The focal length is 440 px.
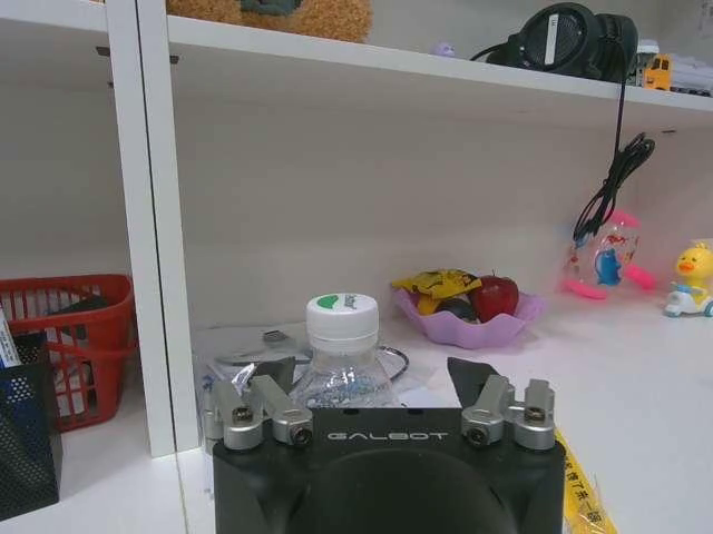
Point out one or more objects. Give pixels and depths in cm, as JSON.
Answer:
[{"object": "white-capped bottle", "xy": [342, 358], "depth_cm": 19.4}, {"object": "purple fruit bowl", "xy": [468, 306], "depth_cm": 62.5}]

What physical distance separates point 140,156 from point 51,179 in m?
0.253

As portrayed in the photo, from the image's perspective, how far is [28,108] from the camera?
46.7 cm

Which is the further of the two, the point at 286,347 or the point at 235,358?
the point at 286,347

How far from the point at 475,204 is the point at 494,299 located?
0.195m

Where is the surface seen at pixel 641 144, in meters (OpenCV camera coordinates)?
(0.331, -0.145, 0.492)

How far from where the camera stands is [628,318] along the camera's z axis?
0.732 m

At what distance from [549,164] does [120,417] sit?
0.797m

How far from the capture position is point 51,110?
0.476 m

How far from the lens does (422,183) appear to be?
70.4 cm

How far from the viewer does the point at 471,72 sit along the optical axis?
0.426 m

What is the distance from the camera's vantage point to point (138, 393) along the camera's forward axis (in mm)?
468

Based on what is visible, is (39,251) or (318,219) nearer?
(39,251)

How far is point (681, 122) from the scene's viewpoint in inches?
28.79

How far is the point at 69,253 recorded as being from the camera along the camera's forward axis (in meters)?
0.509

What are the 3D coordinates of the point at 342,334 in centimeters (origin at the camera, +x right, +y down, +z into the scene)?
(-0.4, 2.8, 19.0)

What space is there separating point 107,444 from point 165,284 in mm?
163

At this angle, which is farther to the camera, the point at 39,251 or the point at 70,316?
the point at 39,251
